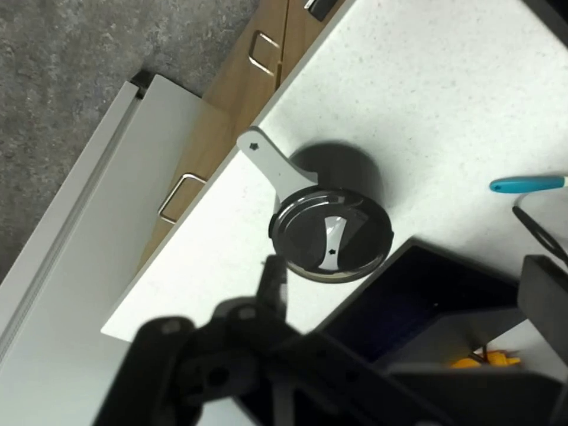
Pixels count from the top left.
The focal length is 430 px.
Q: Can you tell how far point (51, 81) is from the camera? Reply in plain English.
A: The camera depth at point (51, 81) is 139.7 cm.
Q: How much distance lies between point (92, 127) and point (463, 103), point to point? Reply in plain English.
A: As the crow flies, point (92, 127) to point (463, 103) is 139.4 cm.
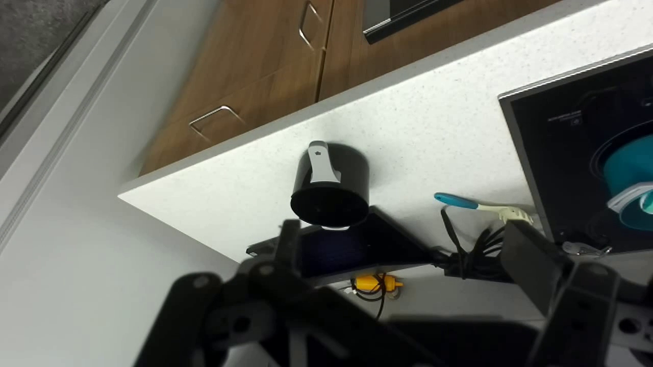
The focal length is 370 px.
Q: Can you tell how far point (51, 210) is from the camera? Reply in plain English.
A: The camera depth at point (51, 210) is 69.1 cm.
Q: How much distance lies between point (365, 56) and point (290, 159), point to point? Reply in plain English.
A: As the crow flies, point (365, 56) to point (290, 159) is 18.5 cm.
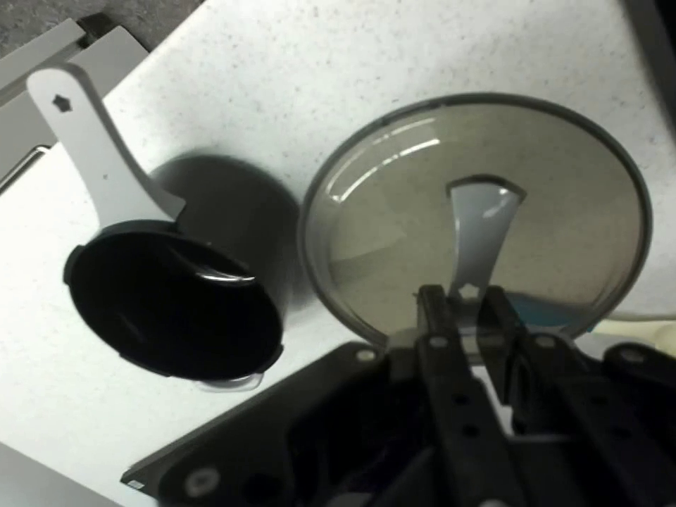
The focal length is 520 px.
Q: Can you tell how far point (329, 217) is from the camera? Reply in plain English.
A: The camera depth at point (329, 217) is 15.6 cm.
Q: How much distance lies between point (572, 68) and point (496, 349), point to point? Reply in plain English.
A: As the crow flies, point (572, 68) to point (496, 349) is 16.2 cm.
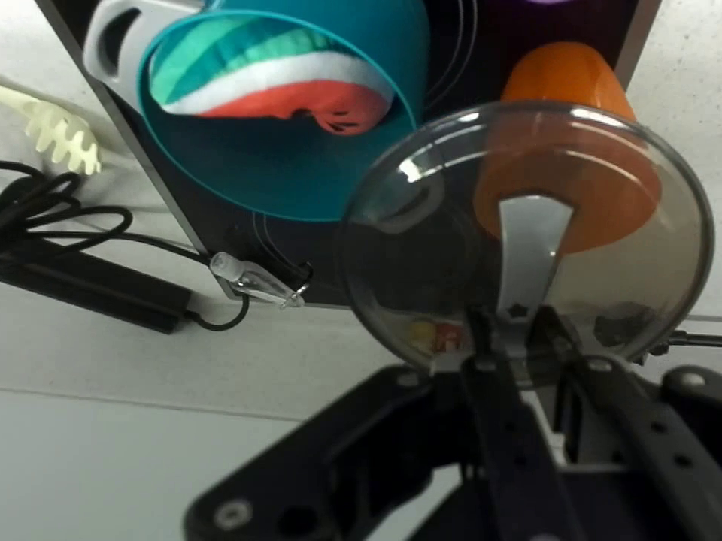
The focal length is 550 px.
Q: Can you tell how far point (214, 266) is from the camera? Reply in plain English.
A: The camera depth at point (214, 266) is 46.4 cm.
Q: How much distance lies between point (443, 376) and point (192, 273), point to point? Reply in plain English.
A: As the crow flies, point (443, 376) to point (192, 273) is 43.9 cm.
